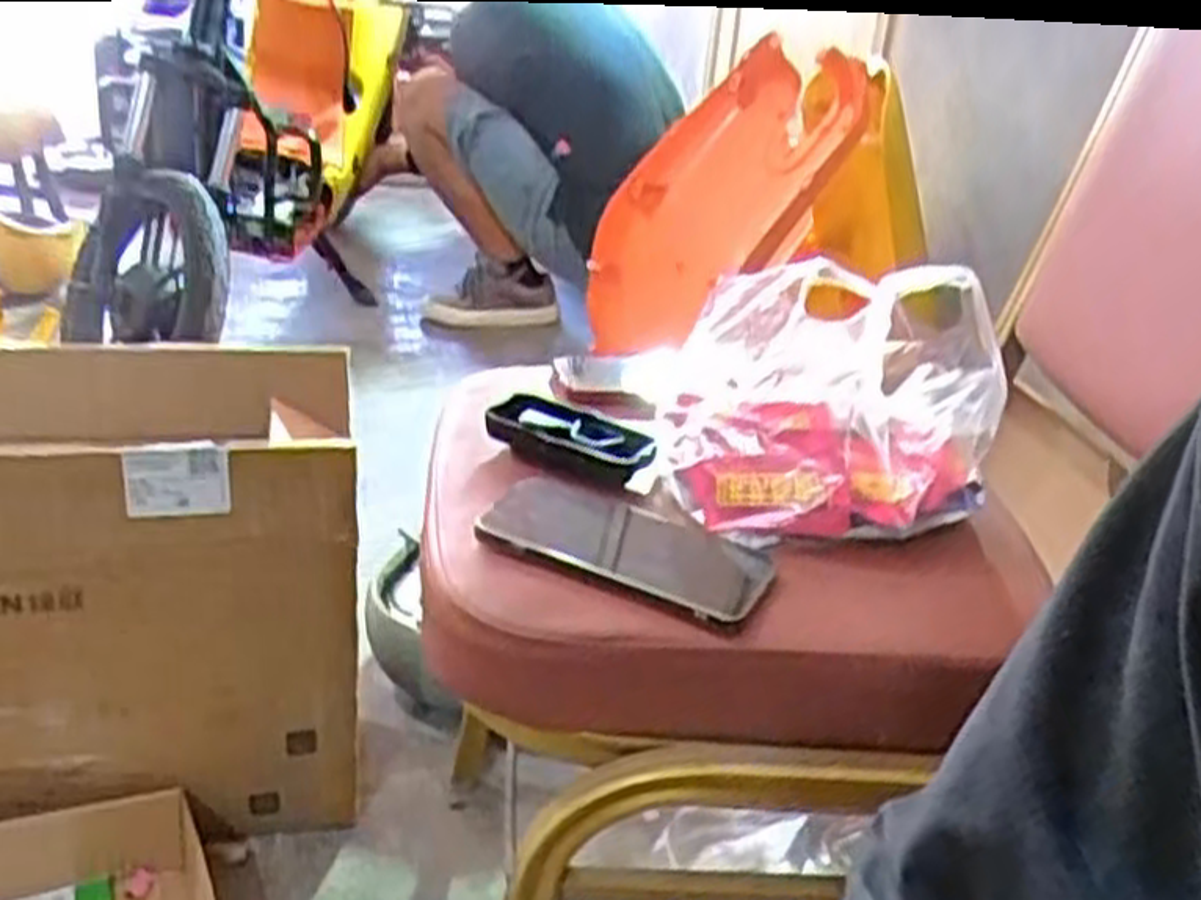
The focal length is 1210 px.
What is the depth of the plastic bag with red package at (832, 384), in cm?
78.1
